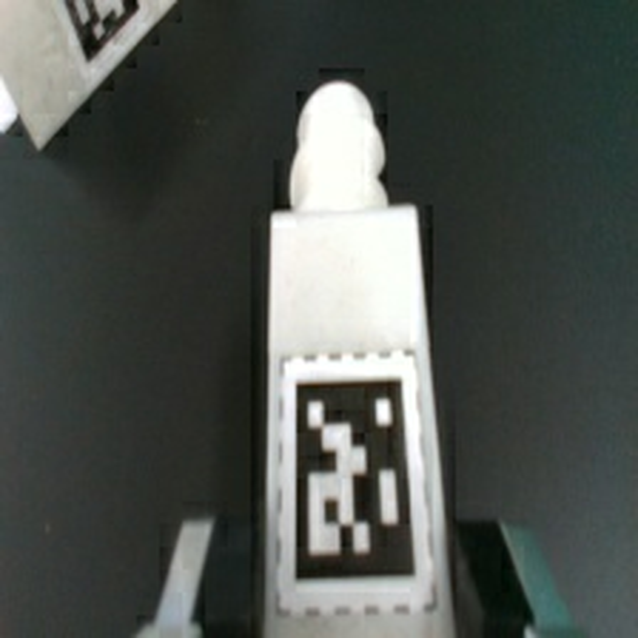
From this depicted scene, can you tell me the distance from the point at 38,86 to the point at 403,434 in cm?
13.3

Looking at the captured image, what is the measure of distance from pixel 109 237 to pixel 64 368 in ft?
0.08

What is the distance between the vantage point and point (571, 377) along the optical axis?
115 millimetres

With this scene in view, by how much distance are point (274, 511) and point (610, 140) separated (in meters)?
0.12

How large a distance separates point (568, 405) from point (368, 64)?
0.08m

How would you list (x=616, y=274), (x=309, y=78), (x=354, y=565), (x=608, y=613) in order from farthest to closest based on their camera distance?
1. (x=309, y=78)
2. (x=616, y=274)
3. (x=608, y=613)
4. (x=354, y=565)

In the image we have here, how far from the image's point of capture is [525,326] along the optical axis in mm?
119

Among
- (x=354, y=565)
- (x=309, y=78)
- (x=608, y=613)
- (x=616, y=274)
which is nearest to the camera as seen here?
(x=354, y=565)

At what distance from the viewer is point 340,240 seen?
0.08m

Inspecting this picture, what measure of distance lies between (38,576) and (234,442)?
4.9 cm

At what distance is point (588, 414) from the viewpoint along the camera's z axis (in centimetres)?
11.2

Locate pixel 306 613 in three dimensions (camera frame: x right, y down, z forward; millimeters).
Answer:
(-2, 24, 63)

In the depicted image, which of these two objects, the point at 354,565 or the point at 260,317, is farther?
the point at 260,317

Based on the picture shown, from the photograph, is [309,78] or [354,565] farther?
[309,78]

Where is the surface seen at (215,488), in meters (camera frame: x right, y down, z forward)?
(-0.027, 0.024, 0.111)

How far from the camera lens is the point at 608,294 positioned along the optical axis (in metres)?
0.12

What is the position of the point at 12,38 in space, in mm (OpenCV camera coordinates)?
(-91, -45, 131)

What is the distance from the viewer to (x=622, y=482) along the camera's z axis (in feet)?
0.35

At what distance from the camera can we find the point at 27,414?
0.12 meters

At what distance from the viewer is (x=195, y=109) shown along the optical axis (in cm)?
14.6

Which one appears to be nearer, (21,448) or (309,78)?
(21,448)

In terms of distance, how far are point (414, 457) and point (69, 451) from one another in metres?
0.09

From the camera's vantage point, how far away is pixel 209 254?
0.428 ft
